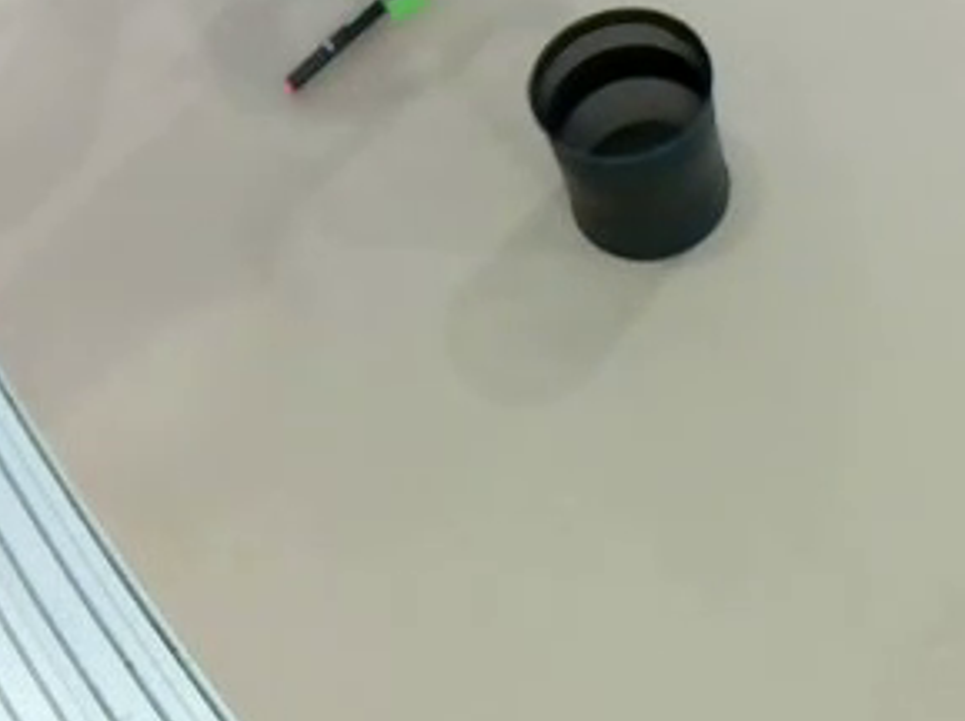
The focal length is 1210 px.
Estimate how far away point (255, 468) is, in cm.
58.9
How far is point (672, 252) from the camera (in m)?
0.593
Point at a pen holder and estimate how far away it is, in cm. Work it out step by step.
Pixel: (626, 78)
Endpoints: (598, 14), (677, 251)
Apparent size = sqrt((677 - 598)^2 + (251 - 14)^2) = 250 px
True size: about 12.0 cm
Distance = focal length * true size / apparent size = 1210 * 12.0 / 250 = 58.1 cm
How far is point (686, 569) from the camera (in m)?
0.547
